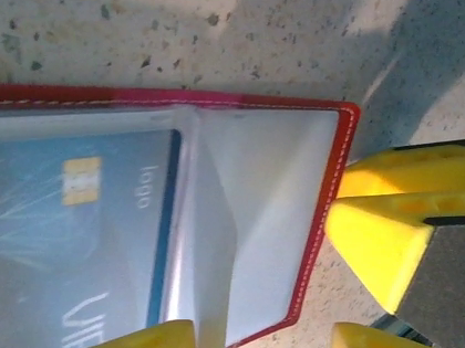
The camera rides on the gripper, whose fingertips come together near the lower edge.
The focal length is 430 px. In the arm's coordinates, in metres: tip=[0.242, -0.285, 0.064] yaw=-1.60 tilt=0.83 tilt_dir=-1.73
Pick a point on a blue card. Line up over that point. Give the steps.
Blue card: pixel (55, 224)
Spot straight below the gripper: (141, 247)
Error right in the image ≈ -0.019 m
Error up in the image ≈ 0.017 m
Image right, in the arm's axes = (cos(yaw), sin(yaw)) = (cos(-1.60), sin(-1.60)) = (-0.029, -1.000)
Image up, in the arm's axes = (-sin(yaw), cos(yaw)) = (1.000, -0.029)
Move = error right * image right + error up * image up = -0.019 * (-0.029, -1.000) + 0.017 * (1.000, -0.029) = (0.018, 0.019) m
Target = tip + move = (0.242, -0.285) + (0.018, 0.019) = (0.260, -0.266) m
Distance to move = sqrt(0.018^2 + 0.019^2) = 0.026 m
Lined up already (within 0.02 m)? 0.026 >= 0.02, so no
